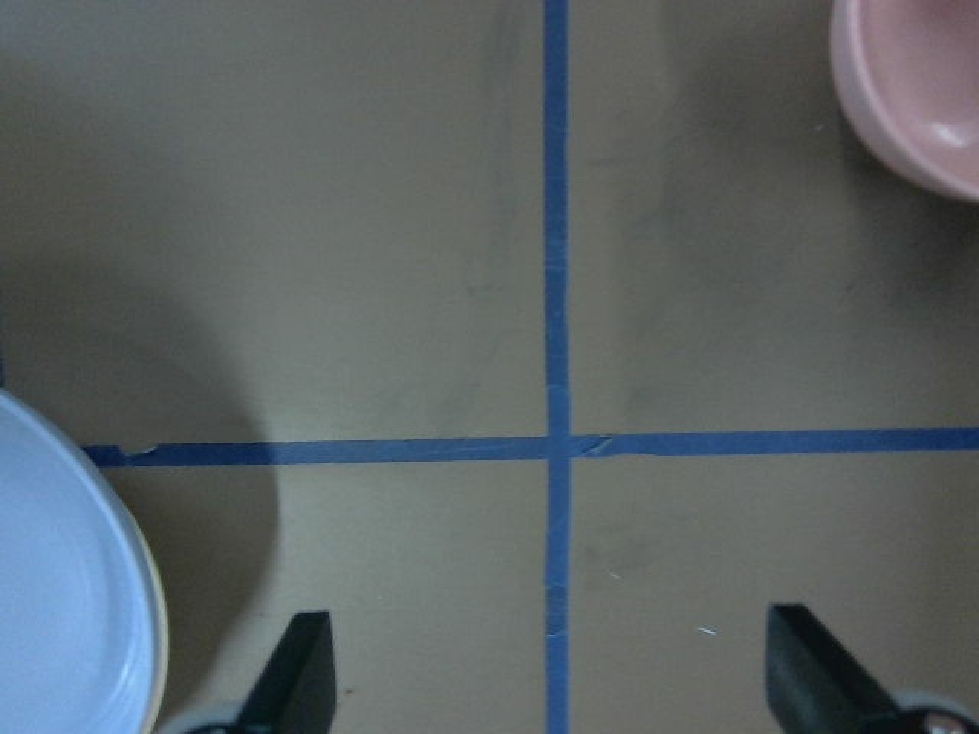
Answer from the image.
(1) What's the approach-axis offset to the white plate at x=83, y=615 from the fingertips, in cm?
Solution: 13.4 centimetres
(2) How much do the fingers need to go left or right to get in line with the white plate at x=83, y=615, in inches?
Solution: Left: 7.3 inches
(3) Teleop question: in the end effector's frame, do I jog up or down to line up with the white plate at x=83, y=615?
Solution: Down
